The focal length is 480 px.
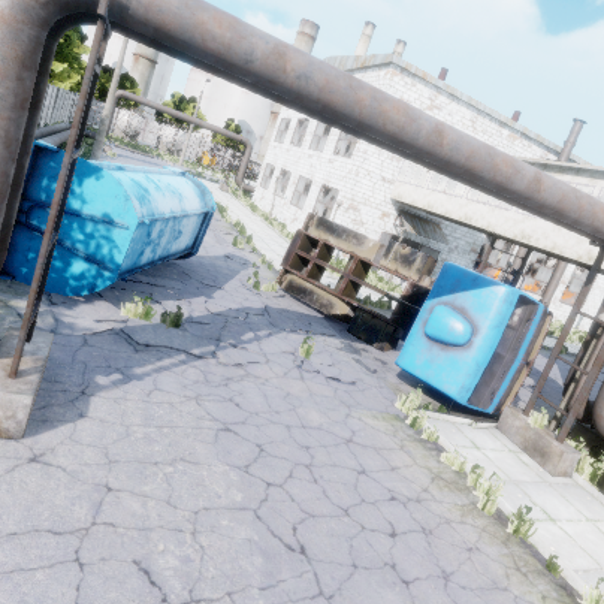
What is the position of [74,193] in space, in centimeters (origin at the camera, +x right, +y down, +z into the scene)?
(-441, -214, 958)

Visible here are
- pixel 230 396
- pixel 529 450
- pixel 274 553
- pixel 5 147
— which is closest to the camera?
pixel 5 147

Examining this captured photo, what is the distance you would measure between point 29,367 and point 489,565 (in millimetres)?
6539

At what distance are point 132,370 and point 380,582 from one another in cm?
505

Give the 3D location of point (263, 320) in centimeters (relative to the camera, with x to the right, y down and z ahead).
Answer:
(-98, 47, 1307)

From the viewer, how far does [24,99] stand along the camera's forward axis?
16.3 feet

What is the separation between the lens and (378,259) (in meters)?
15.1

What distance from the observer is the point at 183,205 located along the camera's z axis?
41.8 ft

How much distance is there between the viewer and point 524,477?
366 inches

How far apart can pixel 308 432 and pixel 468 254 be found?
25.0 metres

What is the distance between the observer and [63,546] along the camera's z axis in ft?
15.7

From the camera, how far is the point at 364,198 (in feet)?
86.8

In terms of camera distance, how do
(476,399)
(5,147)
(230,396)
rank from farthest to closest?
1. (476,399)
2. (230,396)
3. (5,147)

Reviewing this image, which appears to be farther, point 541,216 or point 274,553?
point 541,216

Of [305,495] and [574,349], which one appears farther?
[574,349]

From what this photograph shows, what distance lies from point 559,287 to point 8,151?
36294mm

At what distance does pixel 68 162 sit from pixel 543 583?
796cm

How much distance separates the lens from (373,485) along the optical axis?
738cm

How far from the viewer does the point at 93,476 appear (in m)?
5.76

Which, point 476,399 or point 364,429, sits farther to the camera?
point 476,399

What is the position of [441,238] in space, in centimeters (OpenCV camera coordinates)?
(833, -380, 2756)

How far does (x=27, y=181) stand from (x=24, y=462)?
6019mm

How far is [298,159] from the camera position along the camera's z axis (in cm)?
3438
